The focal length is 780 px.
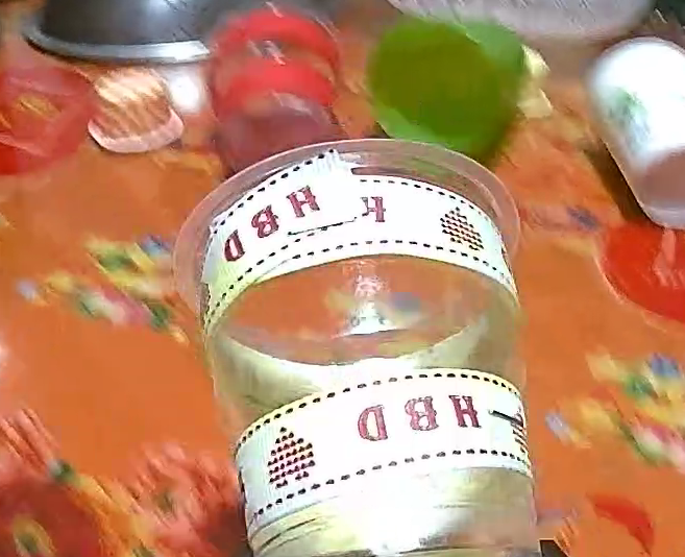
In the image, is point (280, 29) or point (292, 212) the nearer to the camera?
point (292, 212)

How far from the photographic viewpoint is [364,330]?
12.6 centimetres

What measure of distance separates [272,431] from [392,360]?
0.023m

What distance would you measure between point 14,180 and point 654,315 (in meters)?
0.323

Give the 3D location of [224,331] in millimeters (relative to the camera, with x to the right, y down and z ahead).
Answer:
(-21, 9, 135)

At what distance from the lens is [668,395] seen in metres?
0.279

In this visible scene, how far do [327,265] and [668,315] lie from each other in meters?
0.238

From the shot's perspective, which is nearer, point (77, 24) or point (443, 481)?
point (443, 481)

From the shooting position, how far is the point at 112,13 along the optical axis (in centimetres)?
50.8

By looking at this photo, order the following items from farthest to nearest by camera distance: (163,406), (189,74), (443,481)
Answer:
(189,74) → (163,406) → (443,481)

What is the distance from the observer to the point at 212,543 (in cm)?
22.4

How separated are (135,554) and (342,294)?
0.447 feet

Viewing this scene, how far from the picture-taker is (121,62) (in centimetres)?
50.4

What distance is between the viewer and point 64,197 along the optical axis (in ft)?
1.213

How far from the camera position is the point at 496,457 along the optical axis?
121 mm

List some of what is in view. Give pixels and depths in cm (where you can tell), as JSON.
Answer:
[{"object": "clear plastic cup", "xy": [365, 362]}, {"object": "orange table", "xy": [83, 372], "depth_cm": 27.7}]

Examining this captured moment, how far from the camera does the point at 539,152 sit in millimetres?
423

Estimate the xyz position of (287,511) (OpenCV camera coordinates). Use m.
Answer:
(-0.009, 0.037, 0.119)
